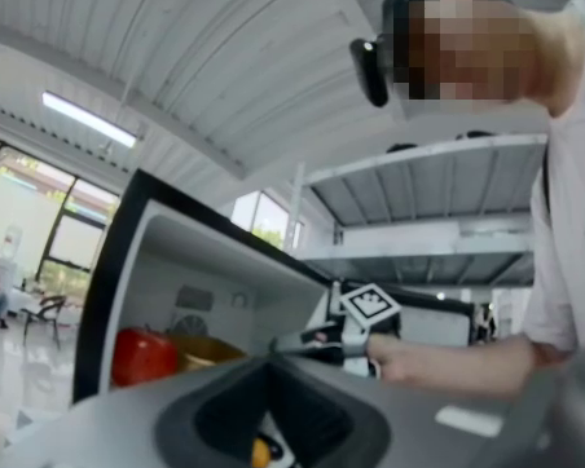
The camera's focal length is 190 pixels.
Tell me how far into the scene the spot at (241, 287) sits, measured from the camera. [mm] 467 millimetres
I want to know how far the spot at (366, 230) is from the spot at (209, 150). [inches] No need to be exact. 75 inches
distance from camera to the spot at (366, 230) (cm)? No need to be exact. 137 centimetres
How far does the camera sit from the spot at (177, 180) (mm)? 2848 millimetres
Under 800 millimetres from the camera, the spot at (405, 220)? no
